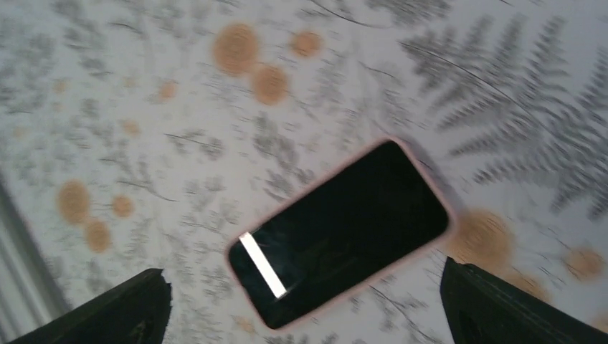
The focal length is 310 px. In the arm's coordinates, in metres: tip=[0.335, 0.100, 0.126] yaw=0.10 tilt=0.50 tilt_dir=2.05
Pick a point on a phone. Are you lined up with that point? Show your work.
Phone: pixel (370, 214)
Spot straight below the gripper: (348, 228)
Offset right in the image ≈ 0.014 m
Offset up in the image ≈ 0.010 m
Image right, in the arm's axes = (cos(yaw), sin(yaw)) = (cos(0.10), sin(0.10)) = (0.995, 0.100)
Image up, in the arm's axes = (-sin(yaw), cos(yaw)) = (-0.100, 0.995)
Move = offset right × image right + offset up × image up = 0.014 × (0.995, 0.100) + 0.010 × (-0.100, 0.995) = (0.013, 0.011) m
New position = tip + move = (0.335, 0.100) + (0.013, 0.011) = (0.348, 0.111) m
Distance to move = √(0.013² + 0.011²) = 0.017 m
Lined up (within 0.02 m)? 0.017 < 0.02, so yes
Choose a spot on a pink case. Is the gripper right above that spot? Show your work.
Pink case: pixel (315, 184)
Spot straight below the gripper: (348, 228)
Offset right in the image ≈ -0.023 m
Offset up in the image ≈ 0.028 m
Image right, in the arm's axes = (cos(yaw), sin(yaw)) = (cos(0.10), sin(0.10)) = (0.995, 0.100)
Image up, in the arm's axes = (-sin(yaw), cos(yaw)) = (-0.100, 0.995)
Move = offset right × image right + offset up × image up = -0.023 × (0.995, 0.100) + 0.028 × (-0.100, 0.995) = (-0.026, 0.026) m
New position = tip + move = (0.335, 0.100) + (-0.026, 0.026) = (0.309, 0.126) m
Distance to move = √((-0.026)² + 0.026²) = 0.037 m
Lined up (within 0.02 m)? 0.037 ≥ 0.02, so no
